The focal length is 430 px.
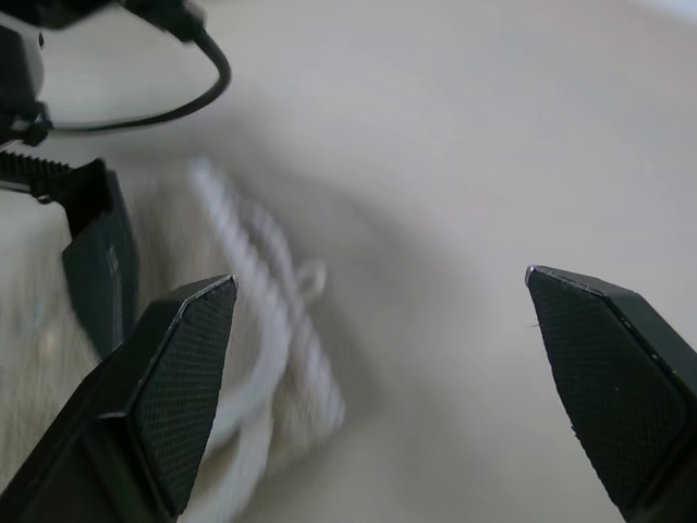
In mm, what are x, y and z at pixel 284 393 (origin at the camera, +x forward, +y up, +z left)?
(175, -54, 24)

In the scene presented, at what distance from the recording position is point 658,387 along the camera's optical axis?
6.1cm

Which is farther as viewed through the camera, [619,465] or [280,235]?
[280,235]

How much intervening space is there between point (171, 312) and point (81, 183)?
126 mm

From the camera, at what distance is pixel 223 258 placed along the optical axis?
201 millimetres

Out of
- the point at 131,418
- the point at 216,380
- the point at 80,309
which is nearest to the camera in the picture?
the point at 131,418

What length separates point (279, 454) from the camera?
0.162 m

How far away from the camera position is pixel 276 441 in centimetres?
16.4

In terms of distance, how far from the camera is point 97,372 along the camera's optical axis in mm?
63

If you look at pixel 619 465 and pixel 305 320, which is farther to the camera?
pixel 305 320

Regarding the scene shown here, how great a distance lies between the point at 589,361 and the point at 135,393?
0.075m

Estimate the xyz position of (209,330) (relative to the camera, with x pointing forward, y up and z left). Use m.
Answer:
(0.086, -0.014, 0.027)

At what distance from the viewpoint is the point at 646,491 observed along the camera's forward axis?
0.064m

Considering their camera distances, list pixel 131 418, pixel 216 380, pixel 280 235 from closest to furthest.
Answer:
1. pixel 131 418
2. pixel 216 380
3. pixel 280 235

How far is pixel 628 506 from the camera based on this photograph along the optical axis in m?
0.066

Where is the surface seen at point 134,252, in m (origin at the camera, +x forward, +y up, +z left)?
(0.162, 0.003, 0.079)

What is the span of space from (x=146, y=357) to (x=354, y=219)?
7.49 inches

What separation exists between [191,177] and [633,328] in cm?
21.4

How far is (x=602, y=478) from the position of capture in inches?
2.86

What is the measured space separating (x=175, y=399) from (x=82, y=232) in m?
0.122

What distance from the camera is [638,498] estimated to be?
65 millimetres

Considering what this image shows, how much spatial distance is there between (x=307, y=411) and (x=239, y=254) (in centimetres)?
7.9
